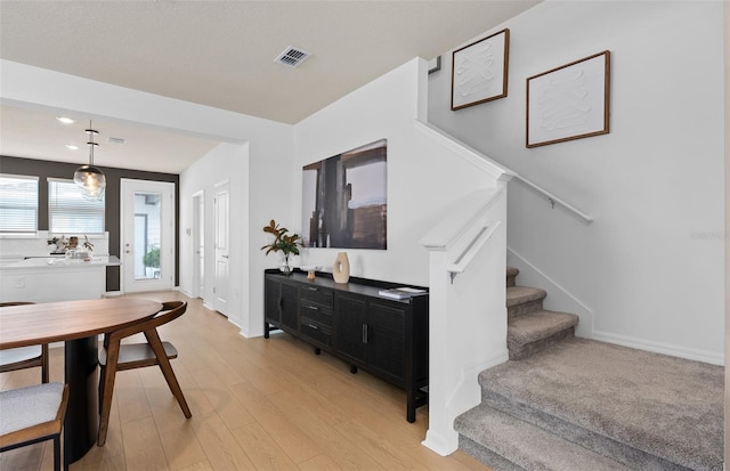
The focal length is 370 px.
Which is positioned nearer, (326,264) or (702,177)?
(702,177)

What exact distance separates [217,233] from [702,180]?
5876 mm

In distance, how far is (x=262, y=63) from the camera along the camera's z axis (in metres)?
3.22

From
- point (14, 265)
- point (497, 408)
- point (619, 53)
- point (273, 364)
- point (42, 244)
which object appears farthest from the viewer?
point (42, 244)

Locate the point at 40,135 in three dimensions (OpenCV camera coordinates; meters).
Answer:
(-4.66, -1.44, 5.27)

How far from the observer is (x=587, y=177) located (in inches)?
117

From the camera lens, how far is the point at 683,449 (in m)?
1.52

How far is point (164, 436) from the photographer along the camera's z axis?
2.27m

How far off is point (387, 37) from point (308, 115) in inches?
76.7

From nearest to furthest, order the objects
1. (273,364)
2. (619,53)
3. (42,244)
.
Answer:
1. (619,53)
2. (273,364)
3. (42,244)

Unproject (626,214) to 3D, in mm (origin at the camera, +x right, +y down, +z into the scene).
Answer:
(1976, -155, 2770)

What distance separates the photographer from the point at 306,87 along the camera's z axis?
372 centimetres

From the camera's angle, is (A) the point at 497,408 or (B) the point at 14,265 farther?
(B) the point at 14,265

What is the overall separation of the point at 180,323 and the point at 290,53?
4024 mm

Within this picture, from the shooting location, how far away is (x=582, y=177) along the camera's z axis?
3010mm

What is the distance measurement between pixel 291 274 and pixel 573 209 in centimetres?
307

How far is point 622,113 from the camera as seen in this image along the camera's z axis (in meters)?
2.77

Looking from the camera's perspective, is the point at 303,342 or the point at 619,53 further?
the point at 303,342

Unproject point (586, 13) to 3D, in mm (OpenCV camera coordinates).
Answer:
(1749, -1753, 2893)

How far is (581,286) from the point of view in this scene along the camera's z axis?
3043mm

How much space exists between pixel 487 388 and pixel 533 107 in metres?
2.42

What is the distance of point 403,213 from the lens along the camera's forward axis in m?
3.24

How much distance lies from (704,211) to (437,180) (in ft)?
5.79
